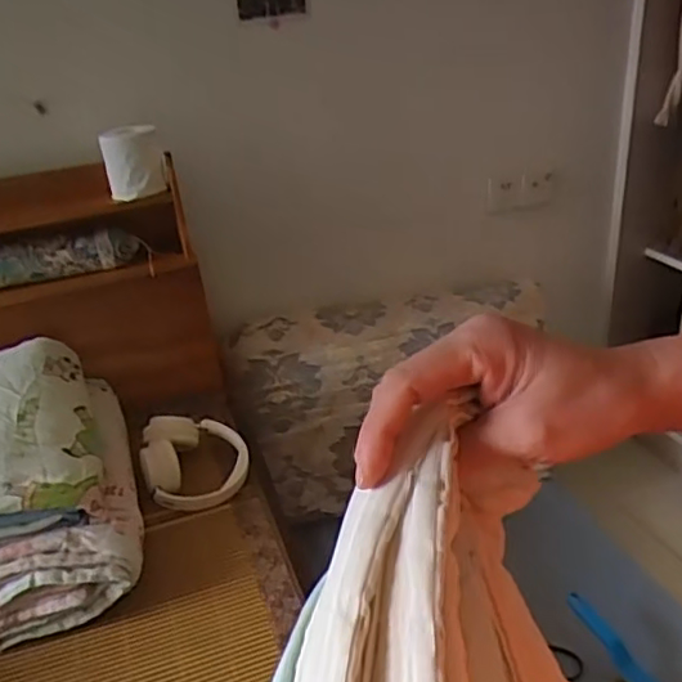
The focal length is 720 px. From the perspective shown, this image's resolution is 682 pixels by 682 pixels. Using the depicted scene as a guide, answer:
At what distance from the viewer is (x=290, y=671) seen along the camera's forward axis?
0.299 meters

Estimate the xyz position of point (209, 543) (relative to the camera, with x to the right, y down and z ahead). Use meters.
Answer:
(-0.187, 0.287, 1.022)

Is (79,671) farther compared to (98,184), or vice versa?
(98,184)

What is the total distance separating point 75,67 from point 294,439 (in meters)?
1.022

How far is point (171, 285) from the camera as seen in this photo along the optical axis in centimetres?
126.5

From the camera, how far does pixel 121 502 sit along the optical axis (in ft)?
3.260

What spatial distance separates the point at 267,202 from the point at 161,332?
2.510 feet

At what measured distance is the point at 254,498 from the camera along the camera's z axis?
1103 millimetres

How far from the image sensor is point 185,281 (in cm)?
126.7

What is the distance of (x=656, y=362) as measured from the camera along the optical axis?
1.002 feet

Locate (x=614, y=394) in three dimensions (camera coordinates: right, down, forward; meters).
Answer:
(0.111, 0.022, 0.293)

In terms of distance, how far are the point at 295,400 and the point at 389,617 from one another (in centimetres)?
114.9

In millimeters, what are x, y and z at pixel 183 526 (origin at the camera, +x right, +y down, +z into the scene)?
(-230, 271, 1050)

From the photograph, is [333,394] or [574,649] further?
[333,394]

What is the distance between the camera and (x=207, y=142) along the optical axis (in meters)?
1.865

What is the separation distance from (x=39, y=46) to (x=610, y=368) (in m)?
1.701

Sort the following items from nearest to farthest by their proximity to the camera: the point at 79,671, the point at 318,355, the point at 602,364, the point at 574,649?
the point at 602,364 < the point at 79,671 < the point at 574,649 < the point at 318,355

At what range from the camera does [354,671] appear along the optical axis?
27.0 centimetres

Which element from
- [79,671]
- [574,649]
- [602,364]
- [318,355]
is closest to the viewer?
[602,364]

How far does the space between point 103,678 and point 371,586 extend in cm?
71.3

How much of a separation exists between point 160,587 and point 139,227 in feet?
2.001

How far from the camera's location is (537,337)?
11.66 inches

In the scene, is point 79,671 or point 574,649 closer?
point 79,671
